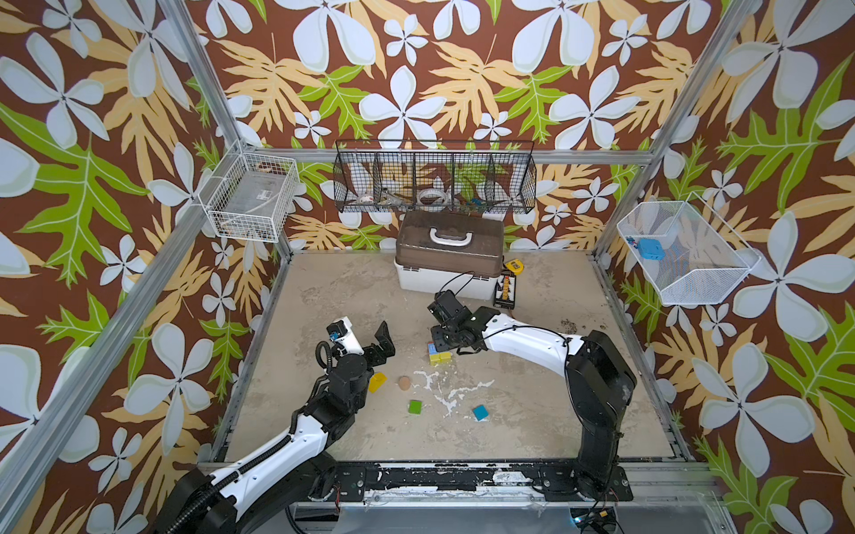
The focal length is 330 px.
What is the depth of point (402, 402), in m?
0.88
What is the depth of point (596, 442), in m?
0.57
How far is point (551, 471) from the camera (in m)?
0.77
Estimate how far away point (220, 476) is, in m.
0.45
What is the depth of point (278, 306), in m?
1.09
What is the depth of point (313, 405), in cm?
62.4
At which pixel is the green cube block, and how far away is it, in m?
(415, 406), 0.868 m
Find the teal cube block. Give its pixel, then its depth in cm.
(481, 412), 85.9 cm
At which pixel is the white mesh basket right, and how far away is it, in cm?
(704, 260), 79.2 cm
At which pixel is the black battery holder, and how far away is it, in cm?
(505, 288), 110.3 cm
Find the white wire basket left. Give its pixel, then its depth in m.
(253, 196), 0.873 m
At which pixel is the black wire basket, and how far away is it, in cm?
(415, 176), 98.5 cm
